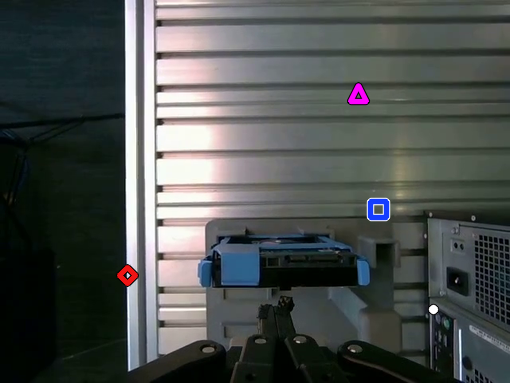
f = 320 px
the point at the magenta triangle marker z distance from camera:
37.3 cm.
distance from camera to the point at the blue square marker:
37.2 cm.
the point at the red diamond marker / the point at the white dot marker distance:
35.3 cm.
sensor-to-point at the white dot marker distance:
35.2 cm.
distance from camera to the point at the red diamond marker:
37.0 cm.
